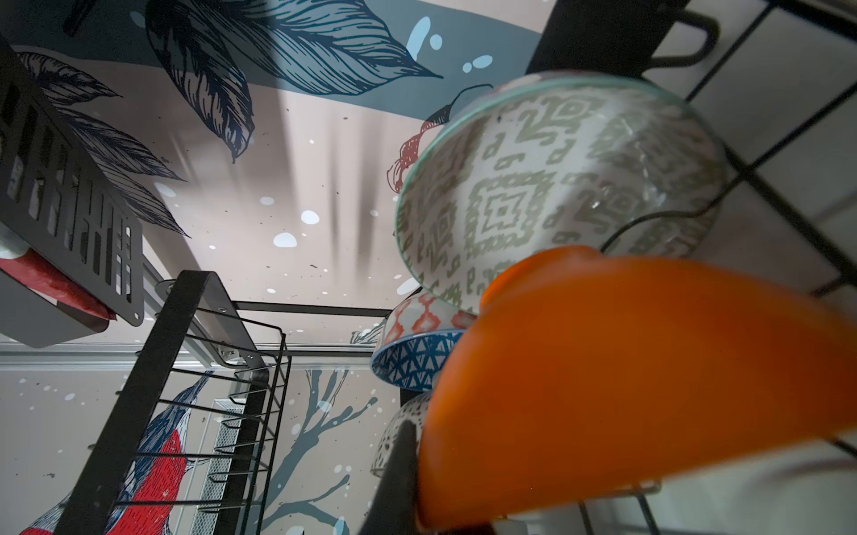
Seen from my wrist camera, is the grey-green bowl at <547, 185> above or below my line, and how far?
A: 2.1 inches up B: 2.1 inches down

A: 2.1 inches up

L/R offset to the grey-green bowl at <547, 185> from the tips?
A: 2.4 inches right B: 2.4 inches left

A: 2.4 inches right

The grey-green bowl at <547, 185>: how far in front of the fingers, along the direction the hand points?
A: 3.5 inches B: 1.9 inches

A: 3.5 inches

